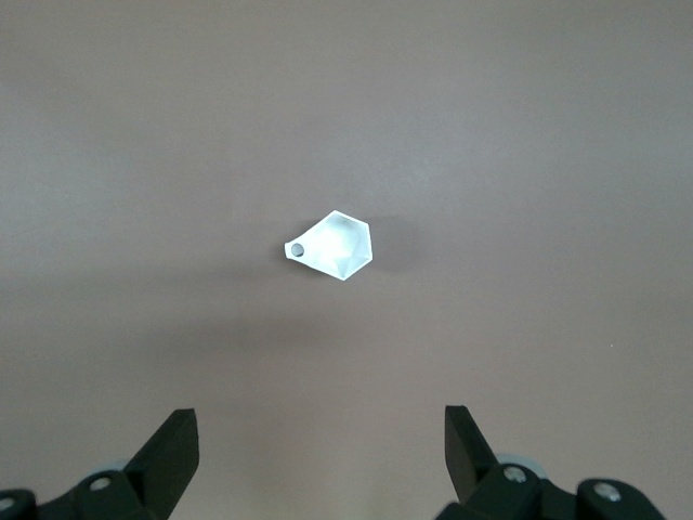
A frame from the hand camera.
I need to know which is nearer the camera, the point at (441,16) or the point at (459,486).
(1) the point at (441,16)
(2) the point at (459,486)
2
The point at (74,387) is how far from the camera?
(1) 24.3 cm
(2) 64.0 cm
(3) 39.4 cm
2
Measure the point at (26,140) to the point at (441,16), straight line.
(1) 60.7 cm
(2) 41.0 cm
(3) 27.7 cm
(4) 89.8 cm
1
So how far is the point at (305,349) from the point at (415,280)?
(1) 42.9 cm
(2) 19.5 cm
2
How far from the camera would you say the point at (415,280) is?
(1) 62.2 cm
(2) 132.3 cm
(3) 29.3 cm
1
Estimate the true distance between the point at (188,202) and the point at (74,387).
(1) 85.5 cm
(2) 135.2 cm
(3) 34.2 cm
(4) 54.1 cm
3
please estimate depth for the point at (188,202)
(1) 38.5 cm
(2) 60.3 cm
2
